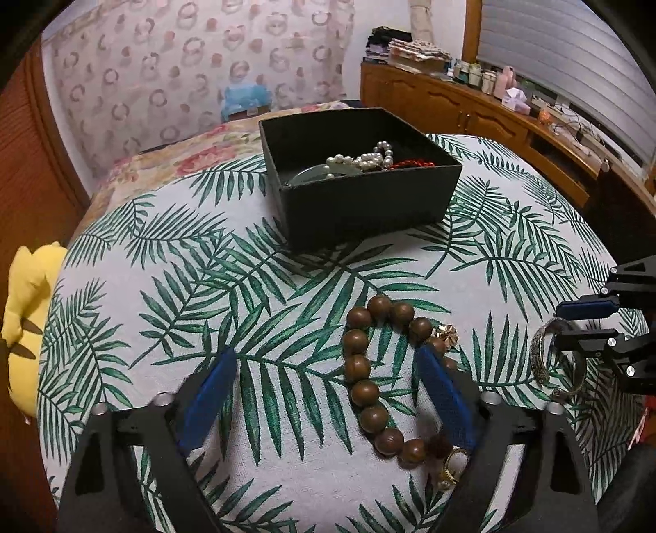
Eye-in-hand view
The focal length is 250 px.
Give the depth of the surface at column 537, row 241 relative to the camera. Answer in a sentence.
The depth is 187 mm.
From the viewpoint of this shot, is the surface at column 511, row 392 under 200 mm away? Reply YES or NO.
YES
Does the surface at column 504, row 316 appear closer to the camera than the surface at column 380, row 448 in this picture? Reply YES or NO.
NO
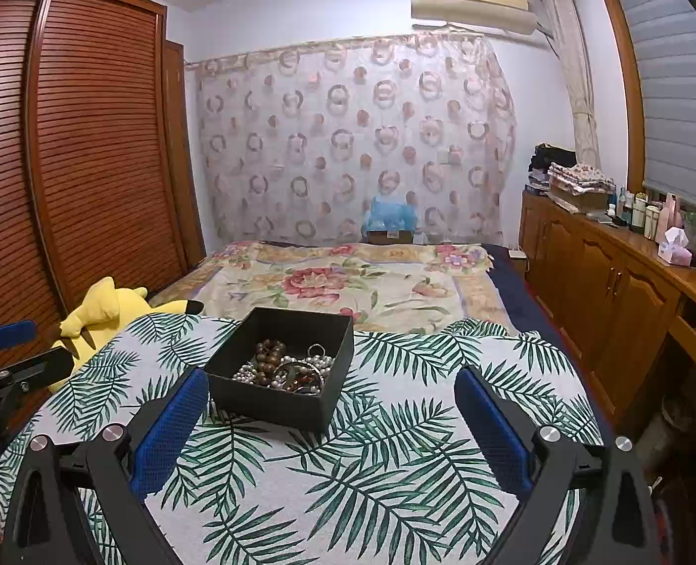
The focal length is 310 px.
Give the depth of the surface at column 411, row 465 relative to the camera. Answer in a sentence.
The depth is 228 mm.
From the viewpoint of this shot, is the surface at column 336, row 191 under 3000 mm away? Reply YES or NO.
YES
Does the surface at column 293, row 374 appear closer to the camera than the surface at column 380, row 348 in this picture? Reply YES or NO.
YES
